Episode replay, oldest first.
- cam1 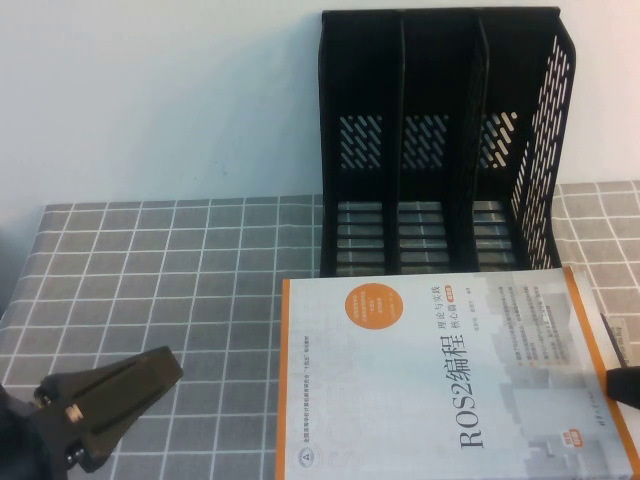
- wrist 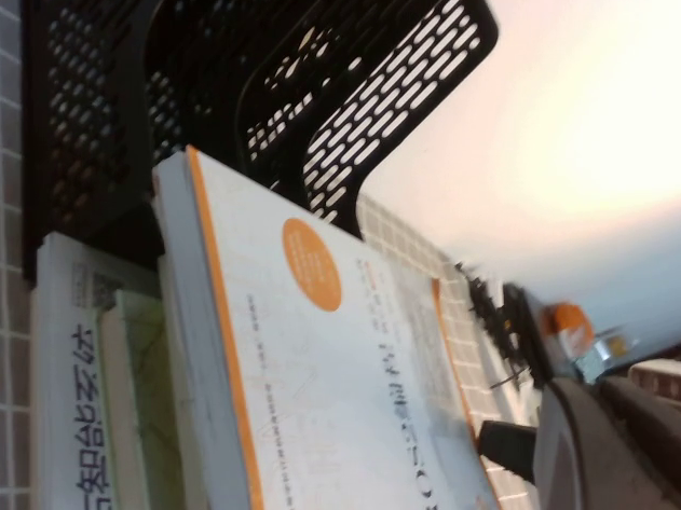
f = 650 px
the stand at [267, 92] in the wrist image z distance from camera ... 0.583m.
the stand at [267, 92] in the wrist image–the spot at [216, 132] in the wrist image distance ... 0.096m.
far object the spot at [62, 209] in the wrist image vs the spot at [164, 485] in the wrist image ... The spot at [62, 209] in the wrist image.
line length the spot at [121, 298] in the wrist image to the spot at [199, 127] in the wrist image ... 0.236m.
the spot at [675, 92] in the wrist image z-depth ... 0.857m.
